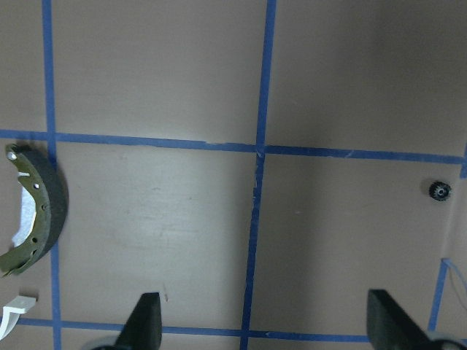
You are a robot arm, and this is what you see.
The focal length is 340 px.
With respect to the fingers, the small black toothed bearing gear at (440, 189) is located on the right.
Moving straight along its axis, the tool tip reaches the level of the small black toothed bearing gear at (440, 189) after 23.8 centimetres.
